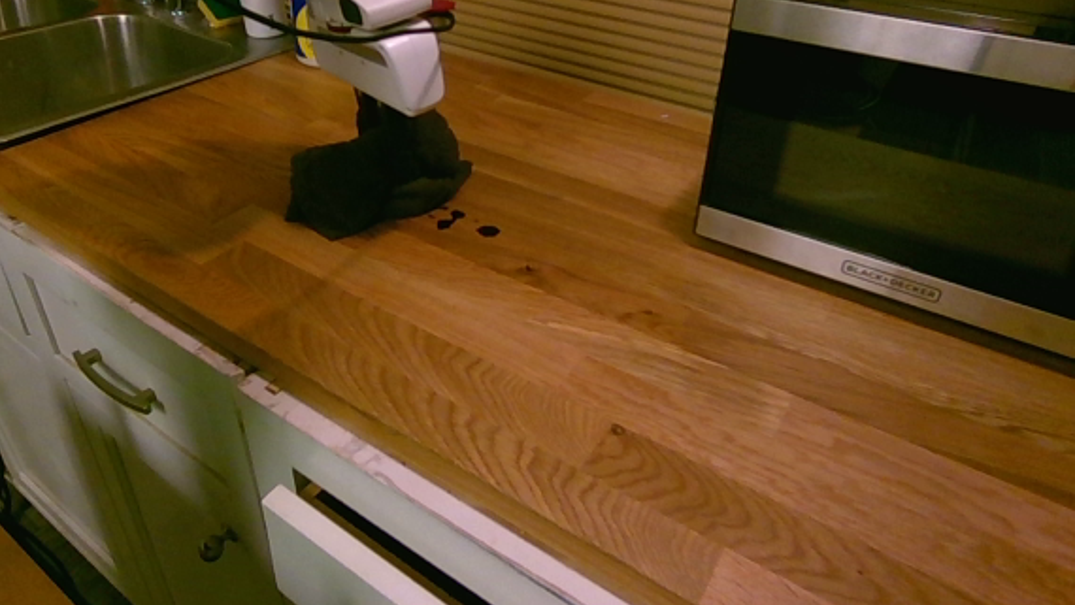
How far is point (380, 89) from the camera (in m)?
0.659
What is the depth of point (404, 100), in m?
0.621
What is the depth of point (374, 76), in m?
0.658
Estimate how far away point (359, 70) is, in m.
0.683
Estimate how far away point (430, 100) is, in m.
0.627
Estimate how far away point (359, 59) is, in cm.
67.2
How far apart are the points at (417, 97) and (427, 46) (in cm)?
4.2
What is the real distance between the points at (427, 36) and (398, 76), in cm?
4.1
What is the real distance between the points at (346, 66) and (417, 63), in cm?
12.3
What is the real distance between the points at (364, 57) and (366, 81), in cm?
2.6
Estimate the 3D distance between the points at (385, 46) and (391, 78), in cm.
3.7
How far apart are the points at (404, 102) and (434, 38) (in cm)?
5.8
